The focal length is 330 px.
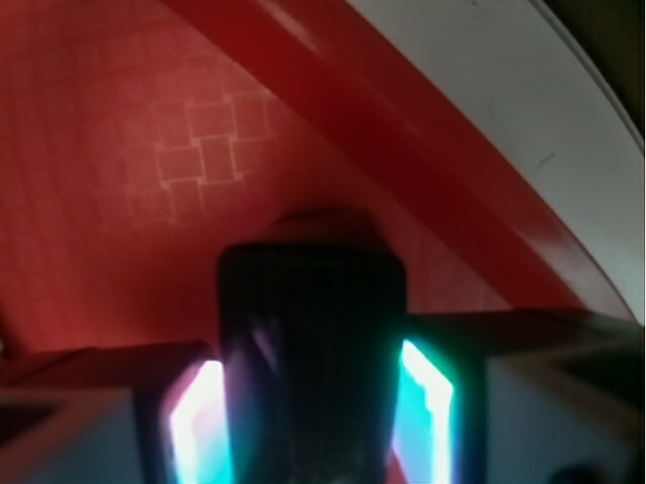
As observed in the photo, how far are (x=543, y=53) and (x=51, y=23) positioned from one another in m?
0.110

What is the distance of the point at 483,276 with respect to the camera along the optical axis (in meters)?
0.084

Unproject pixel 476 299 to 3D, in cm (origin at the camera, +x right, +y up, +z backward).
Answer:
(4.4, -1.4, -8.5)

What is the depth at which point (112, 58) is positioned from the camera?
6.6 cm

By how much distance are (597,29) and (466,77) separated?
0.038 m

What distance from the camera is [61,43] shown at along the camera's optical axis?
0.064m

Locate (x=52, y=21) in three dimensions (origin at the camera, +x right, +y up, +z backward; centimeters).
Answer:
(-5.4, 4.8, -6.3)

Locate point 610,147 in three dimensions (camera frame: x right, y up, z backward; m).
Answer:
(0.078, 0.026, -0.078)

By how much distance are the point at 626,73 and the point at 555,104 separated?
2.4 centimetres

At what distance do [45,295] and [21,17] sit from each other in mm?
64

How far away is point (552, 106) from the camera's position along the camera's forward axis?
0.075 meters

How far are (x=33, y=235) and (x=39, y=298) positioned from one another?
1.6cm

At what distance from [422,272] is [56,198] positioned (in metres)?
0.088

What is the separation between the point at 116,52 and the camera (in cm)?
6.6

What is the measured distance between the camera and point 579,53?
0.236 feet

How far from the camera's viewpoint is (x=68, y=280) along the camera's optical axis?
78 millimetres

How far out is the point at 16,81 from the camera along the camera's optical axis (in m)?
0.066

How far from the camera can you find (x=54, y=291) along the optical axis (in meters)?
0.078
